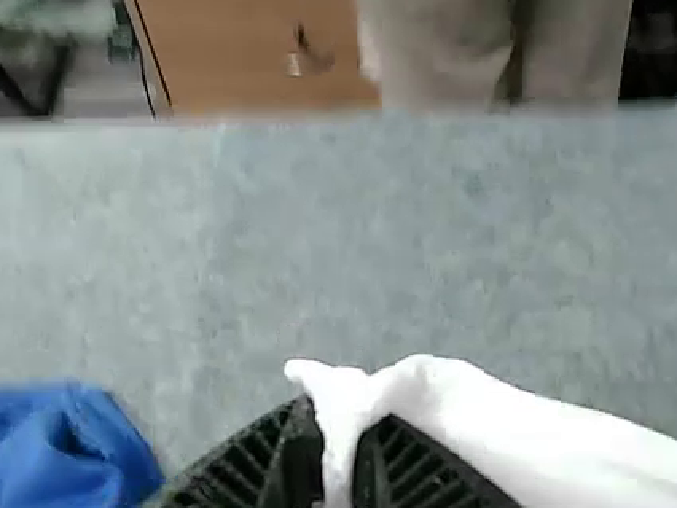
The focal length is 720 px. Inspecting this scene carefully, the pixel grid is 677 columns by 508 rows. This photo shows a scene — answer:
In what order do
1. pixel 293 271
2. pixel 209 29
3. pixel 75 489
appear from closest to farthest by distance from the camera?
pixel 75 489
pixel 293 271
pixel 209 29

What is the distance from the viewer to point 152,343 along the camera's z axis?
0.415 metres

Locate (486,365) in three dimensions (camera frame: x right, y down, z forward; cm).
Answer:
(7.8, 5.8, 37.5)

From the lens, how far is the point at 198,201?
48.4cm

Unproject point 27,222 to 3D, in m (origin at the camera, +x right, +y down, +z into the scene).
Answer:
(-0.207, -0.021, 0.496)

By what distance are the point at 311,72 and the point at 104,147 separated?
0.751m

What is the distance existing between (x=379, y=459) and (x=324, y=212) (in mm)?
351

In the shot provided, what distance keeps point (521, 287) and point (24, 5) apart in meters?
1.825

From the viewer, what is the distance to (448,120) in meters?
0.497

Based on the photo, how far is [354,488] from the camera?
0.125 m

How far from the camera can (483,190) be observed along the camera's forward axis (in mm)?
452

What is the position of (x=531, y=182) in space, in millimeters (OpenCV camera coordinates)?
(120, -45, 450)

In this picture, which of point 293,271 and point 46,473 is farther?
point 293,271

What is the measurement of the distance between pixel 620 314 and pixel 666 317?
23 mm

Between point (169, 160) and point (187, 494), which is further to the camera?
point (169, 160)

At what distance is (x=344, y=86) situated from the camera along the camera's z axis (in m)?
1.250

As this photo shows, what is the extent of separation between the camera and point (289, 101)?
4.196 feet

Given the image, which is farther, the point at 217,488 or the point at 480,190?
the point at 480,190

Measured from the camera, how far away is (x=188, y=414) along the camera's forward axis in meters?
0.380

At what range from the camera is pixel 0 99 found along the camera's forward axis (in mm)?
1666

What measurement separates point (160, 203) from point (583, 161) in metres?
0.275

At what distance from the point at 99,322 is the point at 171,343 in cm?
5.0

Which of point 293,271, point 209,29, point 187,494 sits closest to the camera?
point 187,494
